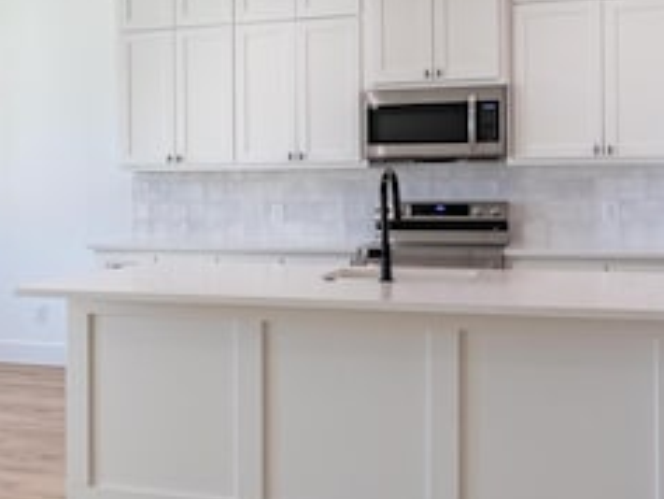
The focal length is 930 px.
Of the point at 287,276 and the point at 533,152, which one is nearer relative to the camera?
the point at 287,276

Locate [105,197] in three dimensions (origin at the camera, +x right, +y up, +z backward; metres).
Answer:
(-1.49, 0.34, -5.97)

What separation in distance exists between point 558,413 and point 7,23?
4.70 metres

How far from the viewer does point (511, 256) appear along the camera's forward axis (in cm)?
488

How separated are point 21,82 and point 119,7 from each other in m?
1.03

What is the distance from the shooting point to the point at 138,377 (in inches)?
128

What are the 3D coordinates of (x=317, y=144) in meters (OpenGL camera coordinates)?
(-0.09, 0.60, -5.27)

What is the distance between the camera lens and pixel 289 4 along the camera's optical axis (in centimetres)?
524

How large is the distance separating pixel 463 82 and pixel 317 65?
83 cm

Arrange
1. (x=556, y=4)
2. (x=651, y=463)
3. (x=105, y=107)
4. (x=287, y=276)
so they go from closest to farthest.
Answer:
1. (x=651, y=463)
2. (x=287, y=276)
3. (x=556, y=4)
4. (x=105, y=107)

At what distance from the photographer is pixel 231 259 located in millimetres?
5267

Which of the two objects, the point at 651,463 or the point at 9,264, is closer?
the point at 651,463

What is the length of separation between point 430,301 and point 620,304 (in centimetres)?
53

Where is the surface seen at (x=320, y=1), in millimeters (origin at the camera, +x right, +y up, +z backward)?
(-72, 1403, -5190)

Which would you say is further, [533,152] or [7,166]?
[7,166]

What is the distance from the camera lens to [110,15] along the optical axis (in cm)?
584

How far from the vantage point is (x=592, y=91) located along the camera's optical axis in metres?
4.87

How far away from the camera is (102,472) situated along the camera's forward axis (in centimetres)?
331

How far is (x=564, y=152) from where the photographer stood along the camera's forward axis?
4.93 m

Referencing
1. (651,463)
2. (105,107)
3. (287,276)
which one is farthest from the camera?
(105,107)

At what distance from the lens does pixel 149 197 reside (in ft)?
19.2

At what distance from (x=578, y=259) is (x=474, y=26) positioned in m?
1.30

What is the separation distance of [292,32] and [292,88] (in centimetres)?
32
